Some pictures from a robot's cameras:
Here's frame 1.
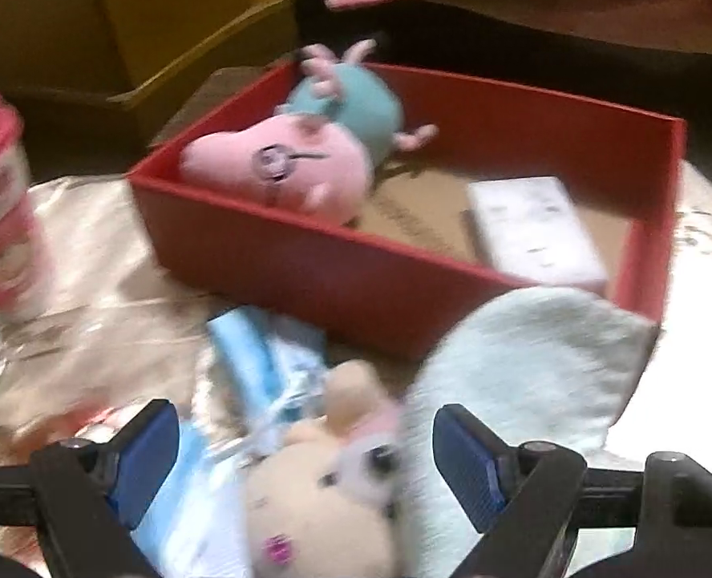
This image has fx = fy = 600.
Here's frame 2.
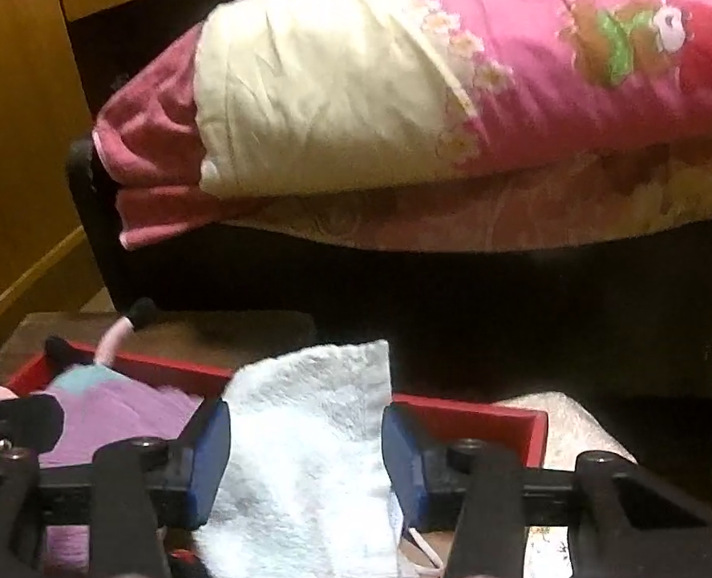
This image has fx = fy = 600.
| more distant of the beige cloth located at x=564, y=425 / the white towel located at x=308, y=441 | The beige cloth. |
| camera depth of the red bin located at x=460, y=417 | 25cm. |
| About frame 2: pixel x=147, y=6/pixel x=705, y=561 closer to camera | Pixel x=705, y=561. |
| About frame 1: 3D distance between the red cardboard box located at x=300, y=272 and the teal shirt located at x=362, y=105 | 13cm. |
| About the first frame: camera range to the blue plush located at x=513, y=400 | 20cm. |
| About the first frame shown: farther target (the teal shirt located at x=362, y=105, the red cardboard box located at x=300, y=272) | The teal shirt. |
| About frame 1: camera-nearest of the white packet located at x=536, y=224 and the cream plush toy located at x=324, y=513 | The cream plush toy. |
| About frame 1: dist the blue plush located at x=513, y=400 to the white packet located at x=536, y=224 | 16cm. |
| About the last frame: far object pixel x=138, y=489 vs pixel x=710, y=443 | Pixel x=710, y=443. |
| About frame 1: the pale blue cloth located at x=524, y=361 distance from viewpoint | 21cm. |
